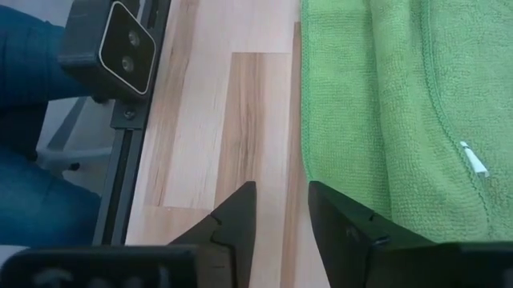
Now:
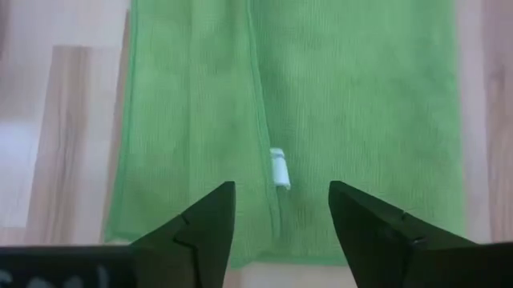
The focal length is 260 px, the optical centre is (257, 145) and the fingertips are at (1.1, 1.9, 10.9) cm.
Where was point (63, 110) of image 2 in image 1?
[243, 102]
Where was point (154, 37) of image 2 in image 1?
[323, 43]
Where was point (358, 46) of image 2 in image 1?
out of view
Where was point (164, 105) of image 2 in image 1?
[340, 101]
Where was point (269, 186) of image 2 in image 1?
[471, 173]
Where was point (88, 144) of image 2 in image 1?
[268, 132]
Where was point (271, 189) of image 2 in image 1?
[473, 175]
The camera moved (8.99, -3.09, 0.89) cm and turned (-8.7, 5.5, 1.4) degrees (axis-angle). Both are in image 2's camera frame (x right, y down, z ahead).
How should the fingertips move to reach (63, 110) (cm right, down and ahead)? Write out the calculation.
In image 1: (243, 102)
Lens distortion: small
With the camera's turn undone = (243, 102) rotated by (8.7, -5.5, -1.4) degrees = (215, 60)
Shift in x = 215 − 63 = 152 px
Pixels from centre = 215 − 257 = -42 px
Depth = (focal length × move right − pixels from centre × move ahead) ÷ shift = (260 × 8.99 − (-42) × 0.89) ÷ 152 = (2337.4 − (-37.38)) ÷ 152 = 2374.78 ÷ 152 = 15.6 cm
Right of the camera ≈ -11.8 cm
Down from the camera ≈ -2.2 cm
From the fingertips = (right, down, depth) − fingertips = (-11.8, -2.2, 15.6) − (1.1, 1.9, 10.9) = (-12.9, -4.1, 4.7) cm
Would closing now pinch that exact spot? no
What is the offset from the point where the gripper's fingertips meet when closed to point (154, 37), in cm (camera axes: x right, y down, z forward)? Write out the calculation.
In image 1: (323, 43)
Lens distortion: small
With the camera's turn undone = (323, 43) rotated by (8.7, -5.5, -1.4) degrees = (298, -5)
Shift in x = 298 − 154 = 144 px
Pixels from centre = 298 − 257 = 41 px
Depth = (focal length × move right − pixels from centre × move ahead) ÷ shift = (260 × 8.99 − 41 × 0.89) ÷ 144 = (2337.4 − 36.49) ÷ 144 = 2300.91 ÷ 144 = 16.0 cm
Right of the camera = (x − centre x) × depth ÷ focal length = (154 − 257) × 16.0 ÷ 260 = -6.3 cm
Down from the camera = (y − centre y) × depth ÷ focal length = (37 − 145) × 16.0 ÷ 260 = -6.6 cm
From the fingertips = (right, down, depth) − fingertips = (-6.3, -6.6, 16.0) − (1.1, 1.9, 10.9) = (-7.4, -8.5, 5.1) cm
Would closing now pinch that exact spot? no
